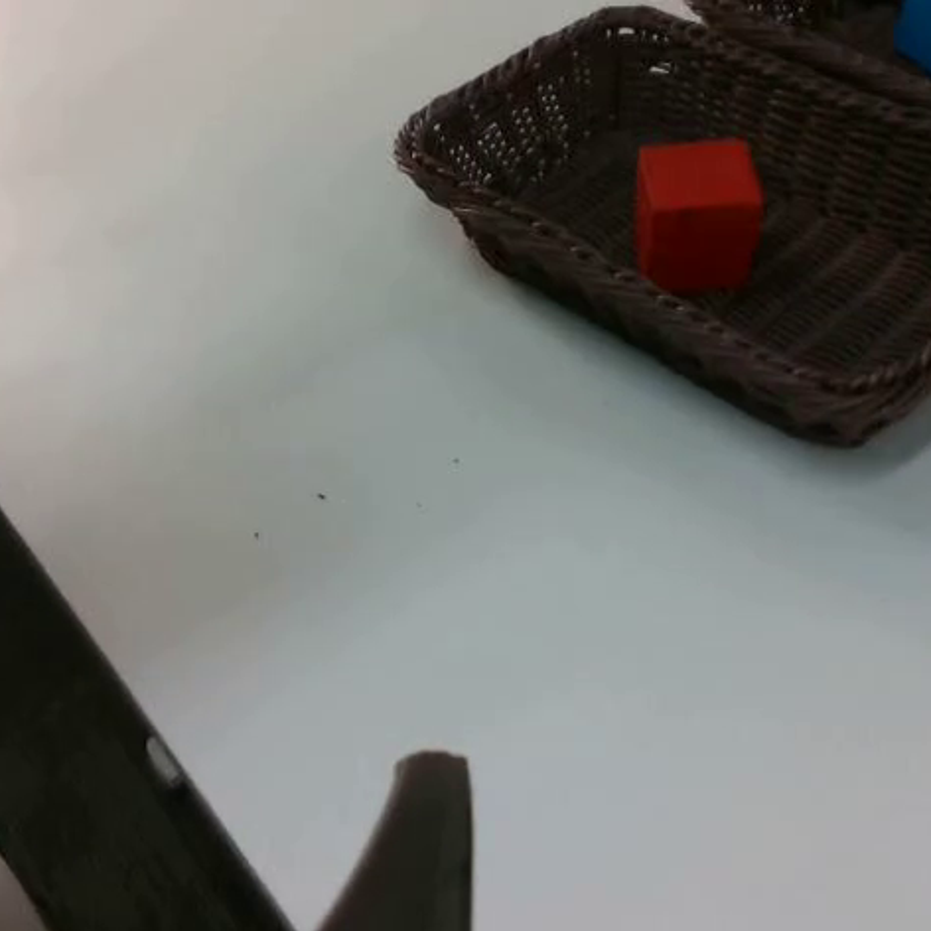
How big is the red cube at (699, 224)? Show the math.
Actual size ≈ 6.9 cm
Endpoints: (699, 143), (699, 290)
Size in pixels = 290 − 143 = 147 px
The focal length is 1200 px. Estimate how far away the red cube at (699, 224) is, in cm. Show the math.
Distance = focal length × actual size ÷ size in pixels = 1200 × 6.9 ÷ 147 = 56.3 cm
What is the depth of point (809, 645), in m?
0.46
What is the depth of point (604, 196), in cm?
64.0
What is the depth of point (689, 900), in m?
0.40
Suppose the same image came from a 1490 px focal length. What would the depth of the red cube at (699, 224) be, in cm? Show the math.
Distance = focal length × actual size ÷ size in pixels = 1490 × 6.9 ÷ 147 = 69.9 cm
